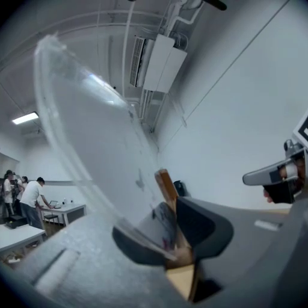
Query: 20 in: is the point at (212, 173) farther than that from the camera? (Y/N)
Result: Y
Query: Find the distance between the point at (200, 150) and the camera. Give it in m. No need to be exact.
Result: Around 1.14 m.
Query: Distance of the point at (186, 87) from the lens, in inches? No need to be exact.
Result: I'd say 50 in.
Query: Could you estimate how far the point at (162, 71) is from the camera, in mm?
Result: Roughly 1148 mm.
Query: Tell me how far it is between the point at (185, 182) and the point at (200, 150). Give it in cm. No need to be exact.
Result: Straight line: 72 cm.
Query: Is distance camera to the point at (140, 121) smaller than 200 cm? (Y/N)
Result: N
